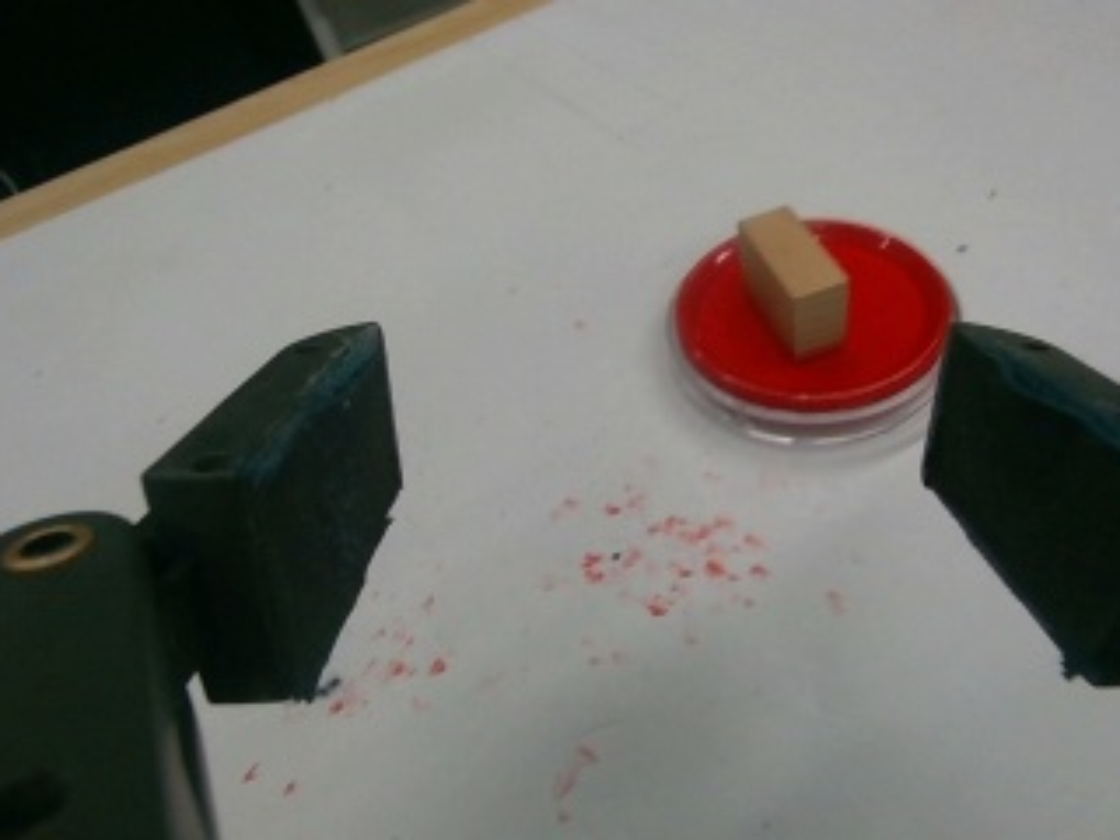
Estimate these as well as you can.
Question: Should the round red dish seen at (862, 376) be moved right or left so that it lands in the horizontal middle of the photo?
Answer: left

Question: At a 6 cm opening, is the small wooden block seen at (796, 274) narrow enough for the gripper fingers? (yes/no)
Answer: yes

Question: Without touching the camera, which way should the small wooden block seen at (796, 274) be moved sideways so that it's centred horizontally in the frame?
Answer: left

